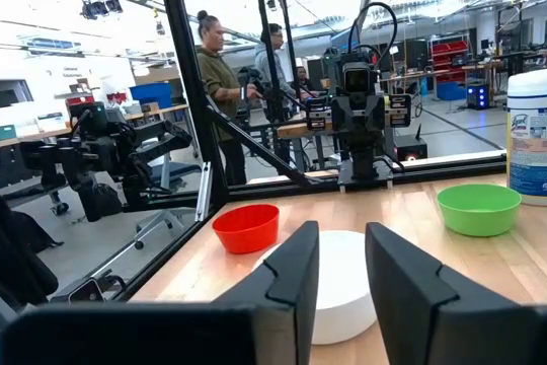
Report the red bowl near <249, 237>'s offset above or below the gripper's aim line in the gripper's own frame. down 217 millimeters
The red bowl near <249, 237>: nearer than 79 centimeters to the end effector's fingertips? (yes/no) yes
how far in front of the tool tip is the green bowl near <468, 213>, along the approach ~331 millimeters
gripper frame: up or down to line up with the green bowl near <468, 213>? down
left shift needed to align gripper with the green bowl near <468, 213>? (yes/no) no
